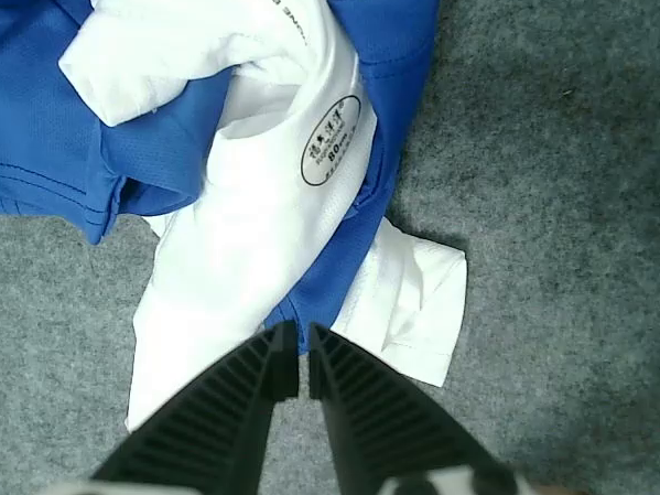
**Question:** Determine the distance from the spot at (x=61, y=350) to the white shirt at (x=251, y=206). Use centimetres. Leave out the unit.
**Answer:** 17.1

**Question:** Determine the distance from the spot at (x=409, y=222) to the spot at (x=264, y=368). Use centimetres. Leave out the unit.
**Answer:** 14.3

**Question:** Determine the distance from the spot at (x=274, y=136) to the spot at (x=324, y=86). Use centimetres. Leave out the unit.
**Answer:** 2.1

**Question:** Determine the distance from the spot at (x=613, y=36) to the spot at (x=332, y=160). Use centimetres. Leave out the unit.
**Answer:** 13.9

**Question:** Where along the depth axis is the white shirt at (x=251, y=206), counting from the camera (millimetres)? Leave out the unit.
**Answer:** 168

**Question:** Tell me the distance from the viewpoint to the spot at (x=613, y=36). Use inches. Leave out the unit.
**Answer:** 8.3

